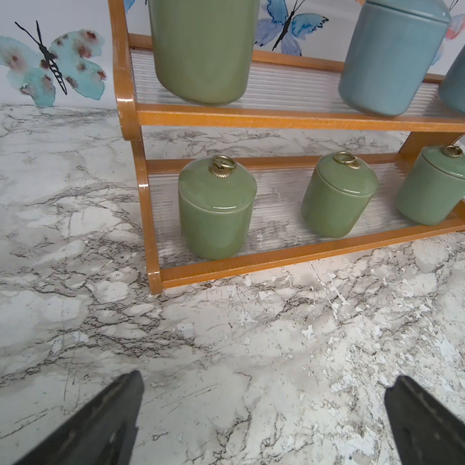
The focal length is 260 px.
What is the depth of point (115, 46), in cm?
18.7
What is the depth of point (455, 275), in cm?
37.3
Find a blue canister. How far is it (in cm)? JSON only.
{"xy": [402, 28], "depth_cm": 20.5}
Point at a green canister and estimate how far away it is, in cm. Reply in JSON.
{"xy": [443, 175], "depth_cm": 34.2}
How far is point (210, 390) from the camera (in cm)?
22.2
